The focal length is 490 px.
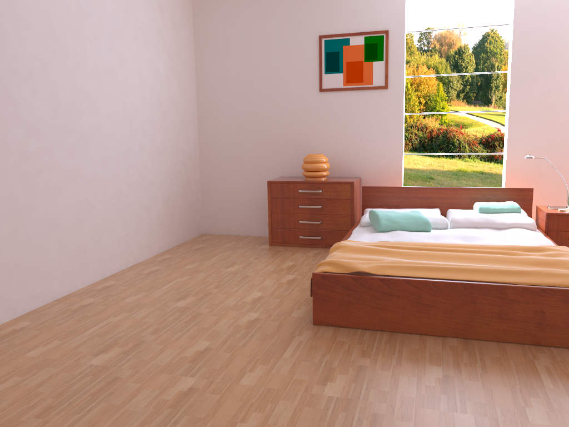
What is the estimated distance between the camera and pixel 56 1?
3188 mm

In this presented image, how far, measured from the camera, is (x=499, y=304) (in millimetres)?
2431

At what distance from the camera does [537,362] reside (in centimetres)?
224

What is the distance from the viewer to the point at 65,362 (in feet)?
7.68

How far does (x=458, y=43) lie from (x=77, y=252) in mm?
5178

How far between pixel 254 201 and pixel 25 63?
8.53 feet

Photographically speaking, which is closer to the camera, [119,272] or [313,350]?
[313,350]

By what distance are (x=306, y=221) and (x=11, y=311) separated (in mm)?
2497

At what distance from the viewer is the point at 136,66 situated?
4.06 metres

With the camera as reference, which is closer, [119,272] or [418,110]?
[119,272]

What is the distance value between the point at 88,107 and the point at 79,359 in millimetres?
1897

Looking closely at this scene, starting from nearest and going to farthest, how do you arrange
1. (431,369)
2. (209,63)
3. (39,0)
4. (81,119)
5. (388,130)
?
1. (431,369)
2. (39,0)
3. (81,119)
4. (388,130)
5. (209,63)

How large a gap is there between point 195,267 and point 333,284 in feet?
5.39

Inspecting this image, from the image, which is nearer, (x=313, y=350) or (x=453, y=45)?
(x=313, y=350)

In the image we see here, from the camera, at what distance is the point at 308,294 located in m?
3.25

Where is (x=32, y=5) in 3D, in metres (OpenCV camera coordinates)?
(-1.53, -1.26, 3.00)

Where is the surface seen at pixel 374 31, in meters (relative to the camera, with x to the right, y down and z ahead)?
(0.82, -1.65, 4.49)

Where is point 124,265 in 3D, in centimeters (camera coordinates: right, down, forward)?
(-129, 42, 397)

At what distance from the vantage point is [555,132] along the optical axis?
166 inches

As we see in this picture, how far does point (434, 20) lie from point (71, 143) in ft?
15.9

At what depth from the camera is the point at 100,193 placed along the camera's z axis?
3.66m

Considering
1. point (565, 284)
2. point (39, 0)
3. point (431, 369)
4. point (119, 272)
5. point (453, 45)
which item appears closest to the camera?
point (431, 369)

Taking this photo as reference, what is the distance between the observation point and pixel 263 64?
191 inches
